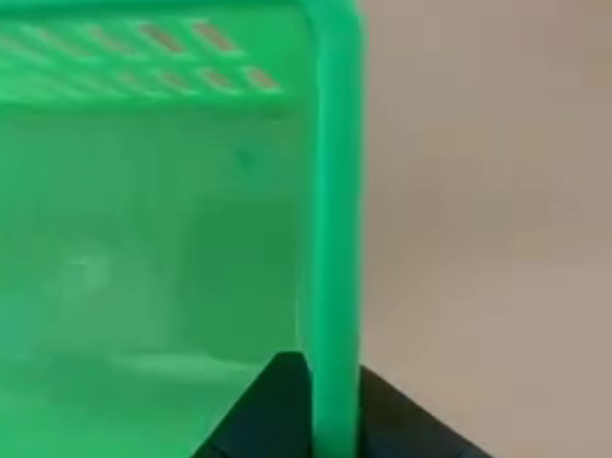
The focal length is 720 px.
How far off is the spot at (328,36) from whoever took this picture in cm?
The range from the camera to the spot at (328,36) is 7.3 centimetres.
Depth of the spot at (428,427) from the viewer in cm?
Measured from the camera, the spot at (428,427) is 7.9 centimetres away.
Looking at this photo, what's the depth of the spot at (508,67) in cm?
The depth of the spot at (508,67) is 23.2 centimetres.
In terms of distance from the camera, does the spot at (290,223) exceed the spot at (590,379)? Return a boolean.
false
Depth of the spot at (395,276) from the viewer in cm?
The camera is separated from the spot at (395,276) by 24.5 centimetres.
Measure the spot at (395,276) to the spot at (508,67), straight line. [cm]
Straight-line distance, the spot at (395,276) to the spot at (508,67): 7.5 centimetres.
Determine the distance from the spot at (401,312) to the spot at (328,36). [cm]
In the real scene, the spot at (401,312) and the spot at (328,36) are separated by 18.2 centimetres, point to point.
